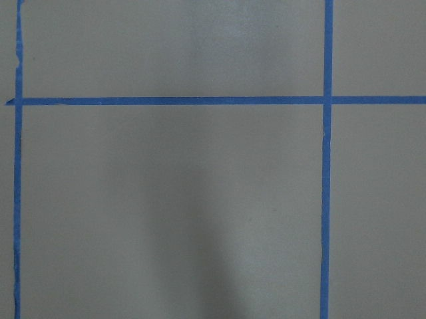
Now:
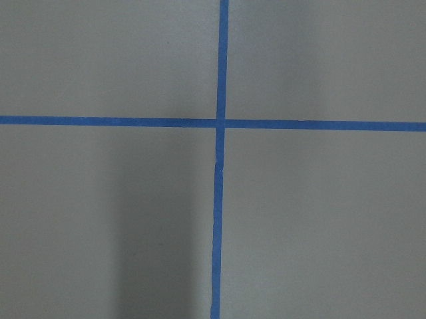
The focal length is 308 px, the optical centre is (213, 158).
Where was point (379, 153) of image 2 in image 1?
out of view
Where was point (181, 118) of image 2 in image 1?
[290, 96]
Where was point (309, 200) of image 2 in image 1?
[409, 168]
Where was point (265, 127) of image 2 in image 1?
[369, 103]
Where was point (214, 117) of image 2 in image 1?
[321, 94]
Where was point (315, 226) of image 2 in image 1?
[414, 191]
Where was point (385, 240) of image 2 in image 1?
out of view
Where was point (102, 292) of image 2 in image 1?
[222, 253]
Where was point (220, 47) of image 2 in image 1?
[326, 30]
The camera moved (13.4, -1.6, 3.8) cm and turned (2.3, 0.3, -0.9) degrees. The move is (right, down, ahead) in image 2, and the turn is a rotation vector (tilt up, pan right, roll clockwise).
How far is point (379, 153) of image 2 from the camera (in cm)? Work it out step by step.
Match in image 1: out of view, so can't triangulate
Depth by eye ≈ 33.8 cm
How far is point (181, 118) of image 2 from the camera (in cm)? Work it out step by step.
Match in image 1: (290, 96)
Lens distortion: small
With the camera's turn undone = (290, 96) rotated by (-2.3, -0.3, 0.9) degrees = (289, 110)
Parallax in x = 289 - 181 = 108 px
Pixels from centre = 289 - 213 = 76 px
Depth = (focal length × move right - pixels from centre × move ahead) / parallax = (308 × 13.4 - 76 × 3.8) / 108 = (4127.2 - 288.8) / 108 = 3838.4 / 108 = 35.5 cm
